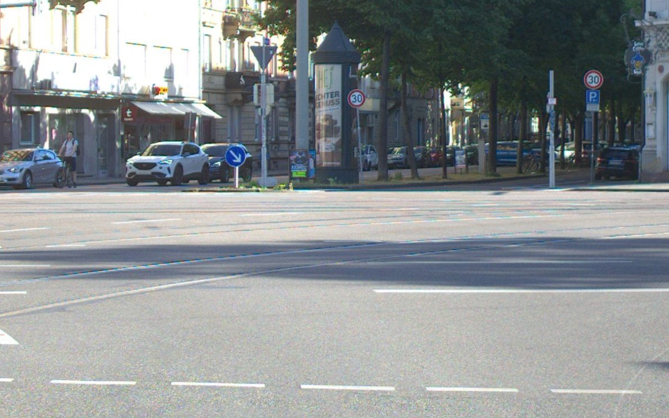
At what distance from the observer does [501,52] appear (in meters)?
74.8

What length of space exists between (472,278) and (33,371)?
26.1ft

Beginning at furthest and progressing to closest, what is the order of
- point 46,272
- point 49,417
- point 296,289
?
point 46,272 > point 296,289 > point 49,417

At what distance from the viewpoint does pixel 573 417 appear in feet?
33.2

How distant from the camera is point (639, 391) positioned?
11.1 meters

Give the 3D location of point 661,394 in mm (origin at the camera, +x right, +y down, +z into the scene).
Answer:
(1845, 1042, 11047)

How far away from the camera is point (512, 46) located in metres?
74.7

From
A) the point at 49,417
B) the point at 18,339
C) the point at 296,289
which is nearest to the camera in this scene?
the point at 49,417

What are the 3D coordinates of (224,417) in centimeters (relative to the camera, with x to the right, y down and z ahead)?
(-55, 103, 974)

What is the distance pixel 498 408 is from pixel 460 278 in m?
8.11

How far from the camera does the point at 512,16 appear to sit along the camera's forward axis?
7627 centimetres

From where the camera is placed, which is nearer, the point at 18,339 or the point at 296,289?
the point at 18,339

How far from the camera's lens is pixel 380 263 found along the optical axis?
2036cm

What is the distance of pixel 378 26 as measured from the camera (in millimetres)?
70247

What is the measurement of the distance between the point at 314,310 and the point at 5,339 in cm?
306

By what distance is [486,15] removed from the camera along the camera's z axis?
226 ft

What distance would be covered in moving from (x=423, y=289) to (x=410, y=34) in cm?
5372

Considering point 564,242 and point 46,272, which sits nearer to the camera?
point 46,272

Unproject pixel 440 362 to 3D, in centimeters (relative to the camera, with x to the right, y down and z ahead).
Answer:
(66, 95, 1215)

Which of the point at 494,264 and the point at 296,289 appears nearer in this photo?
the point at 296,289

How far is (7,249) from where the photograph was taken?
22709 mm

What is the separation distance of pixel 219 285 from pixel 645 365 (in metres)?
5.88

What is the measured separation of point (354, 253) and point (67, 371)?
1035cm
